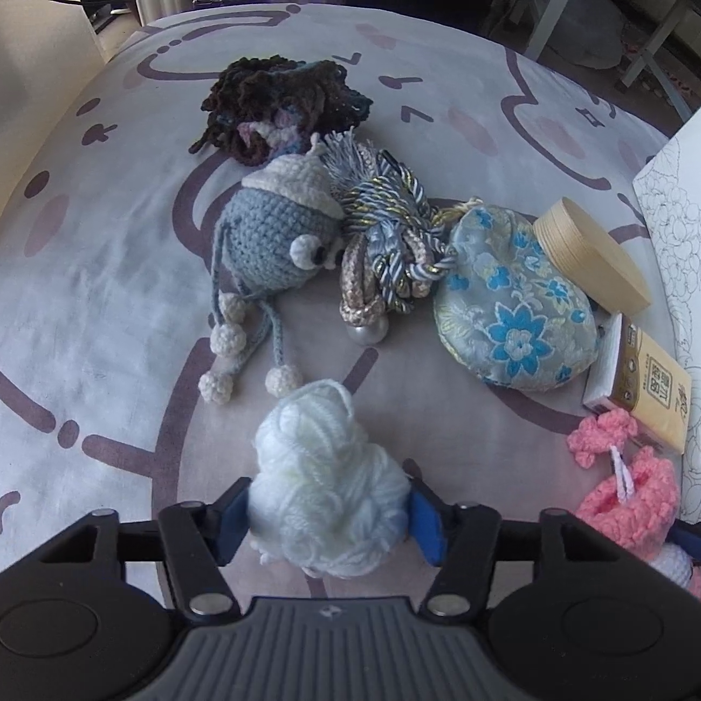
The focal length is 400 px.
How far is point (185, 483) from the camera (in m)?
0.160
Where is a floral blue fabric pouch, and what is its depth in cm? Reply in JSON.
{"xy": [511, 320], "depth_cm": 15.7}
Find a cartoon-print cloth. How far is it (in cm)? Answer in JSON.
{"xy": [68, 405], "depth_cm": 16.4}
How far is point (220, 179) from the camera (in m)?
0.198
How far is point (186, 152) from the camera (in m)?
0.203
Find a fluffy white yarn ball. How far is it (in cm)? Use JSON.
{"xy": [329, 495], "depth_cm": 11.9}
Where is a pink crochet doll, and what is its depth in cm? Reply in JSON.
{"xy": [631, 507], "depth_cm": 13.3}
